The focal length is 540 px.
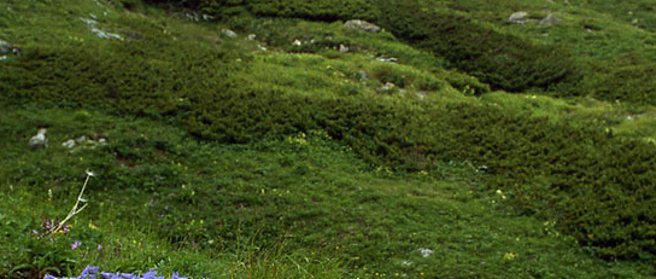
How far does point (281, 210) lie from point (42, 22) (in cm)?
1617

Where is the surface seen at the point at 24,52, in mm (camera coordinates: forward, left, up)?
(20093, 10348, 2958)

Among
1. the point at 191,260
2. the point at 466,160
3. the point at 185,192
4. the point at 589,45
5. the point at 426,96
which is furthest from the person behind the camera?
the point at 589,45

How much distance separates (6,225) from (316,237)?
22.5ft

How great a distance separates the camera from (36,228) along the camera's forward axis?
16.6 feet

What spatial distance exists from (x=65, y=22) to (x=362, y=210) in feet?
57.6

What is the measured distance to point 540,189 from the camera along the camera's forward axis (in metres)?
14.2

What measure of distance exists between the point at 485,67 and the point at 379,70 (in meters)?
6.11

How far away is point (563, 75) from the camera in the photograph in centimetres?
2406

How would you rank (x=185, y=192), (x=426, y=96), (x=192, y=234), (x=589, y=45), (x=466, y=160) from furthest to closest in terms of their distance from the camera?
(x=589, y=45), (x=426, y=96), (x=466, y=160), (x=185, y=192), (x=192, y=234)

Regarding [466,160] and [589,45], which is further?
[589,45]

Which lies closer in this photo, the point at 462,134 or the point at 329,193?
the point at 329,193

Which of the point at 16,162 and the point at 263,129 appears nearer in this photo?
the point at 16,162

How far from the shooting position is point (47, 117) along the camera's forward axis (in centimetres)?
1647

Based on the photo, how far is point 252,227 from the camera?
11895mm

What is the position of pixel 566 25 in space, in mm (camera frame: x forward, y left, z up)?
(29243, -13340, 6361)

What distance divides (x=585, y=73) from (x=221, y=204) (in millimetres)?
18713

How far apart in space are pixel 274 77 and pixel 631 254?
46.8ft

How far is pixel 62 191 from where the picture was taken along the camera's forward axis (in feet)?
41.4

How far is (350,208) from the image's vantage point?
1286 centimetres

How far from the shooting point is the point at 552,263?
36.1 ft

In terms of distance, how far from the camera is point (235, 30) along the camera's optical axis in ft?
103

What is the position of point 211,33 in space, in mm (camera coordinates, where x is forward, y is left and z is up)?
(30268, 6145, 5680)
